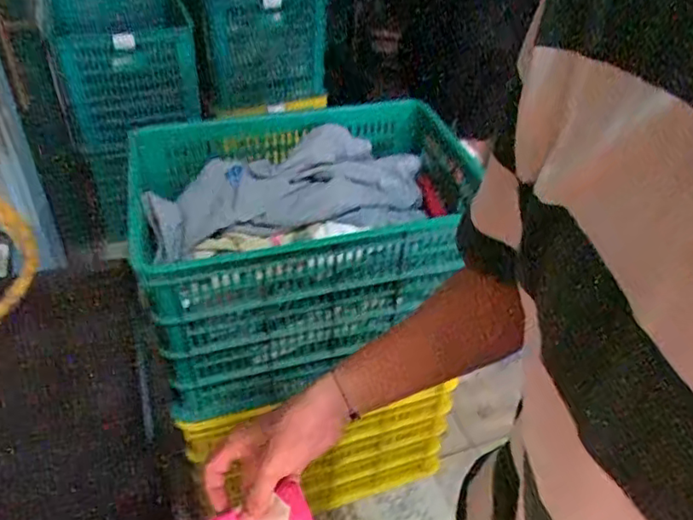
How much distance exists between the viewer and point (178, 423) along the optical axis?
1.068 meters

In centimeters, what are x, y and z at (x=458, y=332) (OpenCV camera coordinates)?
(10.1, 6.5, 53.5)

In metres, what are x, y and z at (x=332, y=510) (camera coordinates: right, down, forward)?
(-0.034, 0.614, 1.456)

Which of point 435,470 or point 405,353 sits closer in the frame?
point 405,353

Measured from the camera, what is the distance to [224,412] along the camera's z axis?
109.6 centimetres

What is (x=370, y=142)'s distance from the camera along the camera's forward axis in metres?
1.305

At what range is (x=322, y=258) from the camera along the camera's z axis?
94.8cm

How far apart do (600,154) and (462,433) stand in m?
1.420

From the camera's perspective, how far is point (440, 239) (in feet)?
3.325

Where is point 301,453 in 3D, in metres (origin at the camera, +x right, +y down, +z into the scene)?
(-0.042, 0.180, 0.549)

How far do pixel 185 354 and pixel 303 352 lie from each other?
8.33 inches

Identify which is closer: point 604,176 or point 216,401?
point 604,176

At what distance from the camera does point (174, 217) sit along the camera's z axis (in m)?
1.067

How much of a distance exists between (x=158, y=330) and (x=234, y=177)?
33.7 cm

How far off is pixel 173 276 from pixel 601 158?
27.88 inches

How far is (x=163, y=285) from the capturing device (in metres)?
0.868

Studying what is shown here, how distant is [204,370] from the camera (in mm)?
1028

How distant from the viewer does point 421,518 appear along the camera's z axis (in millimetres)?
1452

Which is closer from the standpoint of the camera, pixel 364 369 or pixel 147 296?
pixel 364 369

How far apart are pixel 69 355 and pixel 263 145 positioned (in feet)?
1.705

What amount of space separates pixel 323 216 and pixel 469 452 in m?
0.855

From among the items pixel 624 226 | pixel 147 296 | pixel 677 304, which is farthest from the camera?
pixel 147 296

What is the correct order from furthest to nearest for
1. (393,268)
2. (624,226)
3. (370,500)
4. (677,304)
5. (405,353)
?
(370,500), (393,268), (405,353), (624,226), (677,304)
